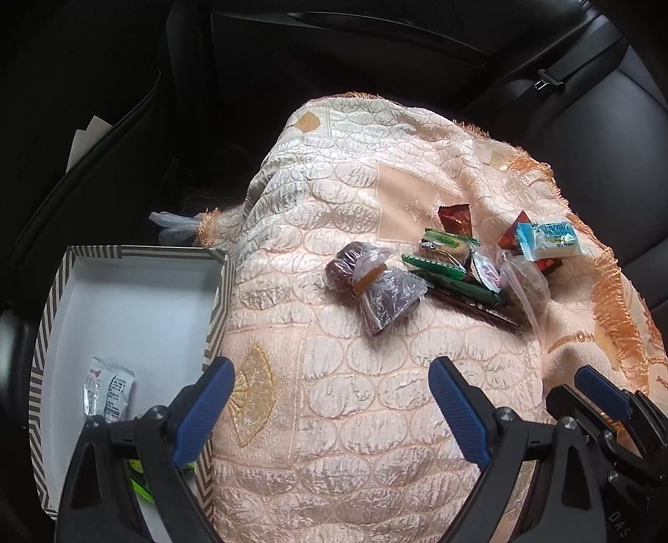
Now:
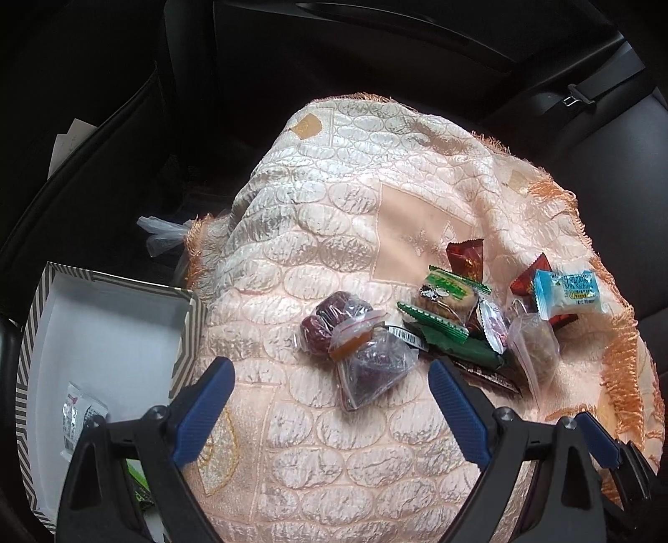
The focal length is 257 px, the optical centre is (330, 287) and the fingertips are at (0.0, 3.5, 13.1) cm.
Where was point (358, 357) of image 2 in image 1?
[379, 283]
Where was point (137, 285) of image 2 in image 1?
[169, 253]
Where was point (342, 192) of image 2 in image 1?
[347, 170]
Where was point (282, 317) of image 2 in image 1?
[307, 267]
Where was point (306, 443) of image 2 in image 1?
[339, 371]
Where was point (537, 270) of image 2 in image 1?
[519, 224]
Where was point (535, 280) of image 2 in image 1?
[517, 232]
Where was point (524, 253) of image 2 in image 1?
[506, 214]
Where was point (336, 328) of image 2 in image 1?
[356, 263]
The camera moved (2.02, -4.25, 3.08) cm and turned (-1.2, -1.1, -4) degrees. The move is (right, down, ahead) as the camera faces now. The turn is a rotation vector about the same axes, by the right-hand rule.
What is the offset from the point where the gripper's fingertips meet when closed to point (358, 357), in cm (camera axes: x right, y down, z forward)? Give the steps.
In image 1: (379, 283)
Lens distortion: small
Corrected for the turn = (379, 283) rotated by (1.2, 1.1, 4) degrees = (384, 281)
Shift in y = 281 - 357 = -76 px
Pixels from centre = 281 - 287 = -6 px
Depth = (focal length * move down - pixels from centre * move ahead) / shift = (257 * (-4.25) - (-6) * 3.08) / (-76) = (-1092.25 - (-18.48)) / (-76) = -1073.77 / (-76) = 14.1 cm
Right of the camera ~ 1.6 cm
Down from the camera ~ 4.0 cm
Offset = (right, down, depth) - fingertips = (1.6, 4.0, 14.1) - (0.0, 3.5, 13.1) = (1.6, 0.5, 1.0) cm
Would closing now pinch that exact spot? maybe
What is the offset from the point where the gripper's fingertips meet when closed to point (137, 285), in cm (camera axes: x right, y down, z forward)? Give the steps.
In image 1: (169, 253)
Lens distortion: too large to triangulate
Estimated depth ~ 16.3 cm
Right of the camera ~ -15.5 cm
Down from the camera ~ -0.1 cm
Offset = (right, down, depth) - fingertips = (-15.5, -0.1, 16.3) - (0.0, 3.5, 13.1) = (-15.5, -3.6, 3.2) cm
Would closing now pinch that exact spot? no
